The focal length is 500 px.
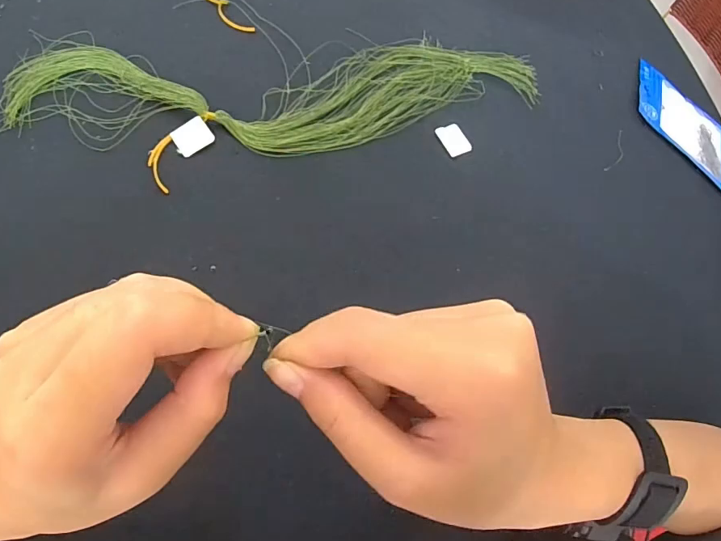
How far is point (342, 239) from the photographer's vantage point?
0.849ft

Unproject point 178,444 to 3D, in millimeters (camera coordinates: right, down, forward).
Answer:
(-50, 51, 129)

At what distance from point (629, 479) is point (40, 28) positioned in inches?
16.79

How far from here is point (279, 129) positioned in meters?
0.271

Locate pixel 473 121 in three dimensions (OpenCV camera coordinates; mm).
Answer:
(78, -96, 314)

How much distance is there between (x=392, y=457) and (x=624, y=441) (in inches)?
4.71

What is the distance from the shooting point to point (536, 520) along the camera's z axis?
0.476ft

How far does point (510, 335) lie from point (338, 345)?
0.049 meters

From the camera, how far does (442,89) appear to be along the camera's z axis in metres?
0.315

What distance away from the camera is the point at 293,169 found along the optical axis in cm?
26.6

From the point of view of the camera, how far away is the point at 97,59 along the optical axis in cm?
25.8

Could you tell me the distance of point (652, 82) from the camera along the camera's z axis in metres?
0.385

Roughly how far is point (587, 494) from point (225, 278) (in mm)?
189

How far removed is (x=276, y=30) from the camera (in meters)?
0.298

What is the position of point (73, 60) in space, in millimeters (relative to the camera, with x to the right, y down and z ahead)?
(-176, -132, 253)

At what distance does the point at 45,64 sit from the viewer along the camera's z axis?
0.812ft
